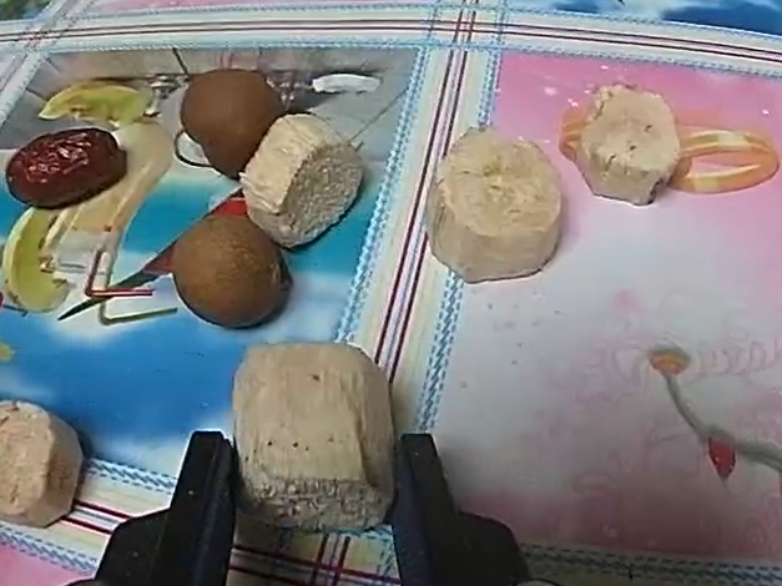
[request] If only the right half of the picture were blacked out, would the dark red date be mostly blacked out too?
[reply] no
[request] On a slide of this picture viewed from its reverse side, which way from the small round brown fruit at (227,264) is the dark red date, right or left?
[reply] right
